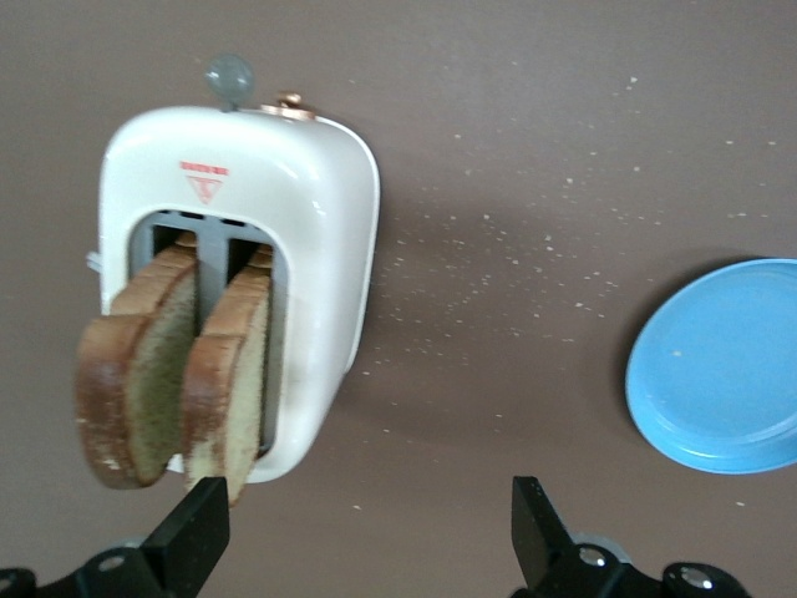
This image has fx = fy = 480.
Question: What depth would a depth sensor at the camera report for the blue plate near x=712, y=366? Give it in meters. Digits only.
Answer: 0.415

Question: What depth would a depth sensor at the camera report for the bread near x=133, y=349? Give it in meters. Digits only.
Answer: 0.202

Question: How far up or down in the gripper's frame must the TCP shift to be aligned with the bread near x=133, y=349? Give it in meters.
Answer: 0.040 up

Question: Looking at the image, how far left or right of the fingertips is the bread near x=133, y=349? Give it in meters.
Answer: 0.103 left

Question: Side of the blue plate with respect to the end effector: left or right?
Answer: right

